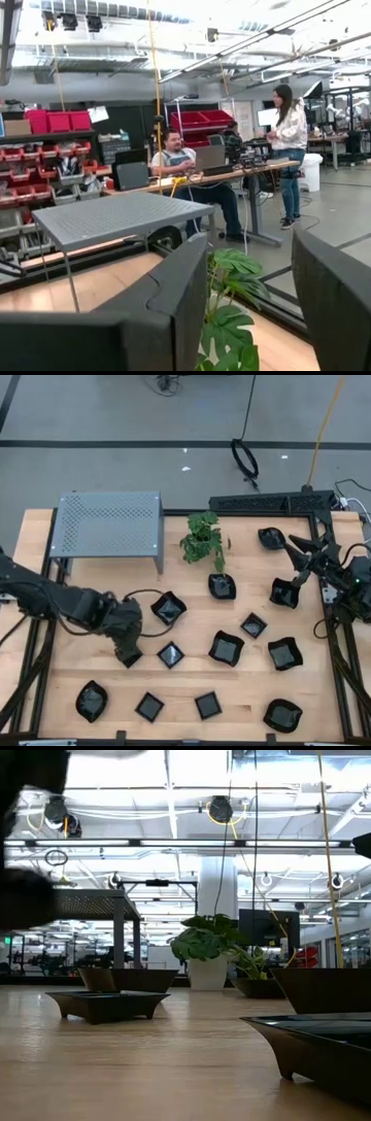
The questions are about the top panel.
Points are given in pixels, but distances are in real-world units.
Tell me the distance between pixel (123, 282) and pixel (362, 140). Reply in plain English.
It's about 5.77 m.
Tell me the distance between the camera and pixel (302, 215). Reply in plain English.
Estimated at 3.82 m.
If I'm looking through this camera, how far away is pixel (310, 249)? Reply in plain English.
Around 0.09 m.
